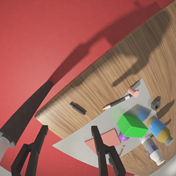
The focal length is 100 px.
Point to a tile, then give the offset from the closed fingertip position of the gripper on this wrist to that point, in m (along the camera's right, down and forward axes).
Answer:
(107, 139), offset (0.097, 0.098, 0.128)

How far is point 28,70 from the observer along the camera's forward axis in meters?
0.86

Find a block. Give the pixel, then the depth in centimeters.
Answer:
(132, 126), 20.8 centimeters

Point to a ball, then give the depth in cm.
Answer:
(122, 137), 25.0 cm

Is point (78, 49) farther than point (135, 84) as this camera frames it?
Yes

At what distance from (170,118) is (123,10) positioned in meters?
1.11

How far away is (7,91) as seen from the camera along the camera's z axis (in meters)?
0.89

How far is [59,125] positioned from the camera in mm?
243

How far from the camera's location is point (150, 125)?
0.27 metres

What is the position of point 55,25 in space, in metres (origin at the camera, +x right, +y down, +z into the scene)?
(-0.298, -0.621, 0.763)

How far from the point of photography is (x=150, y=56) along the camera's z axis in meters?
0.22

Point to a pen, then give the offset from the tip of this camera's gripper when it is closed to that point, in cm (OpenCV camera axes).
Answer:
(117, 102), offset (10.7, -3.2, 8.4)

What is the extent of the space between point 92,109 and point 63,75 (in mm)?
765

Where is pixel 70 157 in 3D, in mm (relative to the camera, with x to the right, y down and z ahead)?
(-271, 1265, 1397)

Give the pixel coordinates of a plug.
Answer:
(77,109)

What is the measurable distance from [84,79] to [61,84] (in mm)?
796

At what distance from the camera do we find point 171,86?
0.26 metres

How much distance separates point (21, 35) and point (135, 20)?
1294 millimetres

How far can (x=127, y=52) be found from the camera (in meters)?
0.20

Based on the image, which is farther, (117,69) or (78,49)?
(78,49)

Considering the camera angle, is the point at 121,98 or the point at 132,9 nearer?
the point at 121,98

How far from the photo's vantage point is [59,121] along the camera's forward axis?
0.785 feet

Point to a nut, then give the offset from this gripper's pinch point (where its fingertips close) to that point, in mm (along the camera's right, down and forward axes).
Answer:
(154, 104), offset (243, -19, 101)
